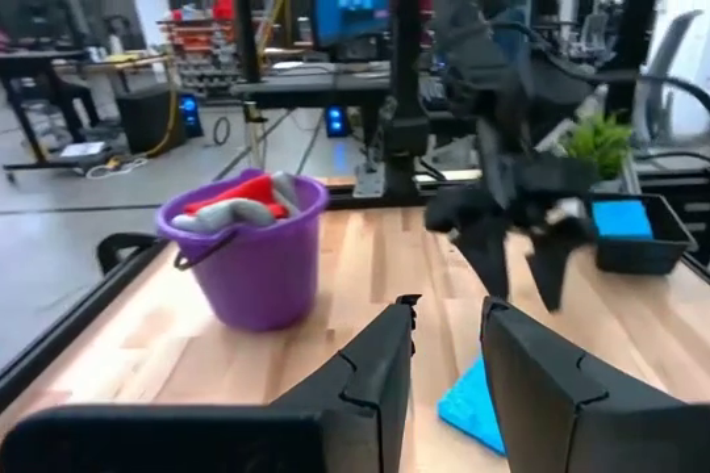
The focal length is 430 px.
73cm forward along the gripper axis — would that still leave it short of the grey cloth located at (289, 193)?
No
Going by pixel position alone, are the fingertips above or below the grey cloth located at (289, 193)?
In the photo, the fingertips are below the grey cloth located at (289, 193).
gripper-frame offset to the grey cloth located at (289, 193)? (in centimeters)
It's 14.3cm to the left, 5.7cm down and 36.3cm forward in the gripper's frame.
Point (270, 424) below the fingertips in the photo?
Yes.
